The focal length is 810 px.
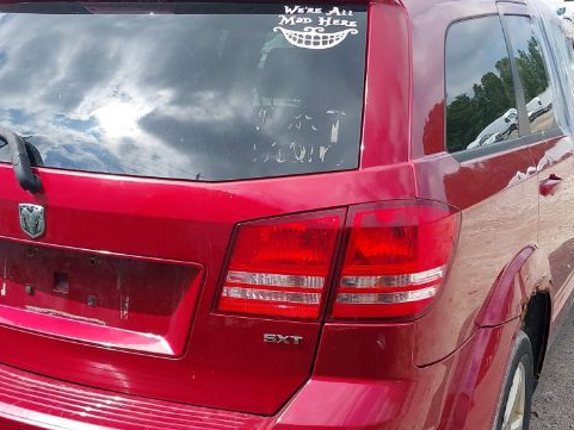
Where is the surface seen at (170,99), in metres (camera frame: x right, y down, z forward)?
(-0.29, -0.29, 2.04)

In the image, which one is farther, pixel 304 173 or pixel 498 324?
pixel 498 324

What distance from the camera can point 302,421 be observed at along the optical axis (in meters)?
1.82

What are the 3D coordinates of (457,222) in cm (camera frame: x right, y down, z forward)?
(43, 2, 203)

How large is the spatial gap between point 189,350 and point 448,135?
88 cm

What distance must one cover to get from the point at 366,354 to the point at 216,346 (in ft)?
1.17

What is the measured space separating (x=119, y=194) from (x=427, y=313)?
2.59 ft

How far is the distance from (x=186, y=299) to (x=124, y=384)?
291 millimetres

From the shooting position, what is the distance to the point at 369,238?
6.02ft

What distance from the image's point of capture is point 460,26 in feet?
8.05

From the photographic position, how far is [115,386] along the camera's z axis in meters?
2.02

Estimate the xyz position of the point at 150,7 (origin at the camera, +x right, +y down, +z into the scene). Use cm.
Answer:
(-36, -55, 219)

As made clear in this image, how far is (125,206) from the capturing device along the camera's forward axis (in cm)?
193

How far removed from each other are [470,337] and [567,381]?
231cm

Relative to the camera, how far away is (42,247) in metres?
2.07

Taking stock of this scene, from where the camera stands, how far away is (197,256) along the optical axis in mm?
1884

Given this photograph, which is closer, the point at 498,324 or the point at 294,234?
the point at 294,234

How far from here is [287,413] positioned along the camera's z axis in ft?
6.05

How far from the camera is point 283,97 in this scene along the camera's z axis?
1964 mm

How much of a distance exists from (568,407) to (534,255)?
4.91 feet
